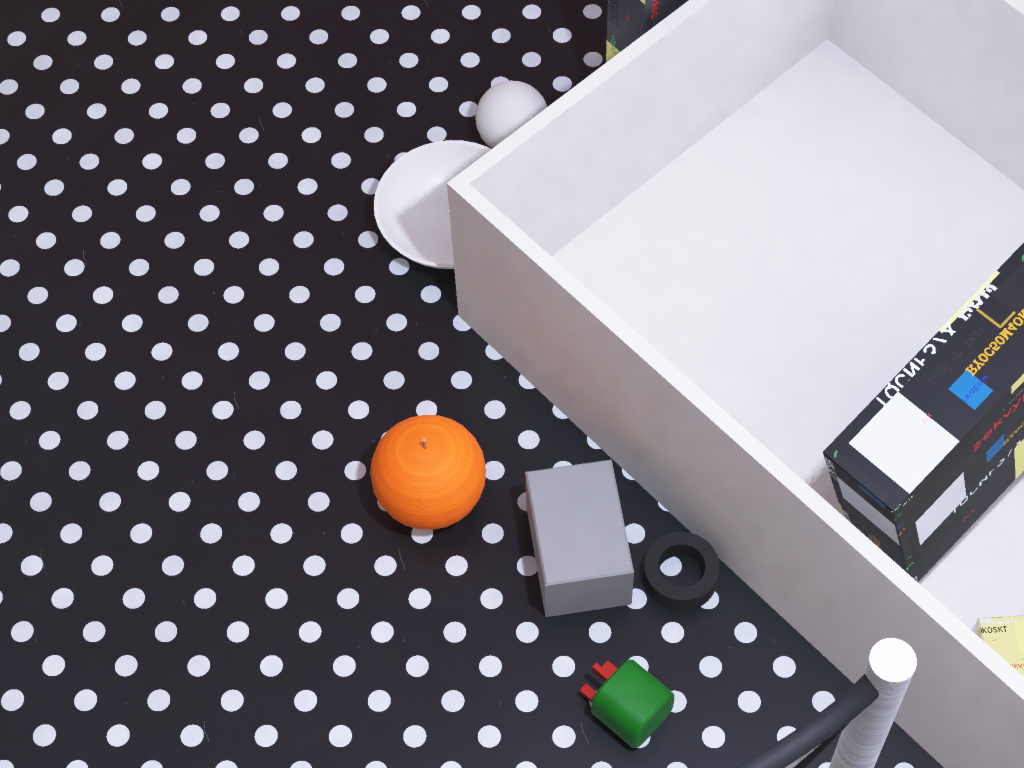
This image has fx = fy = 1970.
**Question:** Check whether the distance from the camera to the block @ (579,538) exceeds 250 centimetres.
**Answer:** no

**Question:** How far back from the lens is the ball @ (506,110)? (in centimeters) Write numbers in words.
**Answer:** one hundred fifty centimetres

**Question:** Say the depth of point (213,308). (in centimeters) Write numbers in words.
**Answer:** one hundred forty-eight centimetres

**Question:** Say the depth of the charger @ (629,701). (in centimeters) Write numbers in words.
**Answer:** one hundred twenty-eight centimetres

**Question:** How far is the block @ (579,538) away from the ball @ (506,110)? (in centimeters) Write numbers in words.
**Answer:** thirty-six centimetres

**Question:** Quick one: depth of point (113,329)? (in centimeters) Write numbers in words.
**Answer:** one hundred forty-seven centimetres

